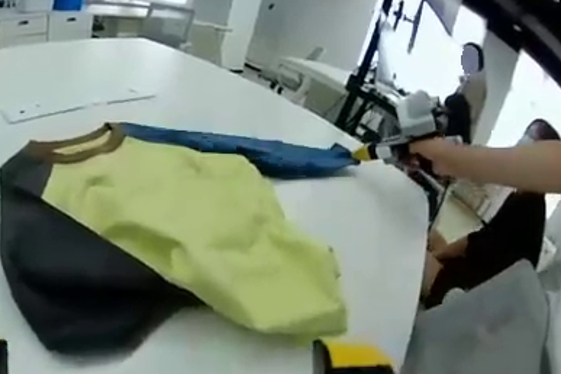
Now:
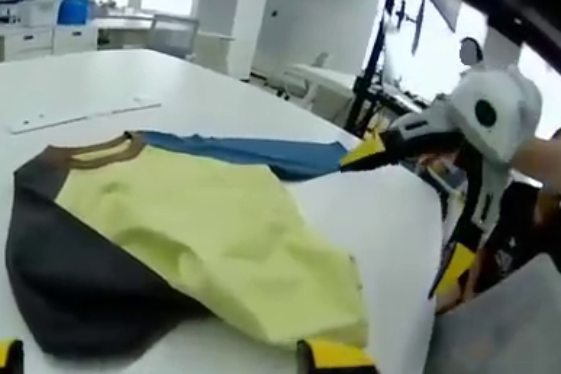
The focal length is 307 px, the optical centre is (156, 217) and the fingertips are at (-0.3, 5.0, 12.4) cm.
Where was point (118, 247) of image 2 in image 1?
[108, 242]
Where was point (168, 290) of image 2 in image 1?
[162, 283]
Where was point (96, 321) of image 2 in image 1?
[90, 315]
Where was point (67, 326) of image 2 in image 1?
[62, 321]
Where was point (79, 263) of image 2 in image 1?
[70, 258]
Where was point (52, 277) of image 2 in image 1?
[44, 273]
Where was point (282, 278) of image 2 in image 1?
[266, 267]
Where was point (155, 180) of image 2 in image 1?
[137, 172]
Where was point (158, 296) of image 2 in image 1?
[151, 289]
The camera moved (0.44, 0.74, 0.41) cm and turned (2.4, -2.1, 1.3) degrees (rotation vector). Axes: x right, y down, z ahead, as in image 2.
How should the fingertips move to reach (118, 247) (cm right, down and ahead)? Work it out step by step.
In image 1: (108, 242)
Lens distortion: small
Without the rotation = (108, 242) rotated by (-2.4, 2.1, -1.3) degrees = (120, 256)
Parallax in y = 256 - 247 = 9 px, too small to triangulate
Depth ≈ 22.5 cm
Right of the camera = (x - centre x) * depth / focal length = (118 - 156) * 22.5 / 307 = -2.8 cm
Down from the camera = (y - centre y) * depth / focal length = (247 - 217) * 22.5 / 307 = 2.2 cm
From the fingertips = (right, down, depth) - fingertips = (-2.8, 2.2, 22.5) - (-0.3, 5.0, 12.4) = (-2.5, -2.8, 10.1) cm
Is that point where the fingertips would close? no
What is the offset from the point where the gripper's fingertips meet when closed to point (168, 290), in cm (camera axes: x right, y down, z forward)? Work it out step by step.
In image 1: (162, 283)
Lens distortion: small
Without the rotation = (162, 283) rotated by (-2.4, 2.1, -1.3) degrees = (175, 296)
Parallax in x = 175 - 168 = 7 px, too small to triangulate
Depth ≈ 20.7 cm
Right of the camera ≈ 0.8 cm
Down from the camera ≈ 5.1 cm
From the fingertips = (right, down, depth) - fingertips = (0.8, 5.1, 20.7) - (-0.3, 5.0, 12.4) = (1.1, 0.1, 8.3) cm
Is that point where the fingertips would close? no
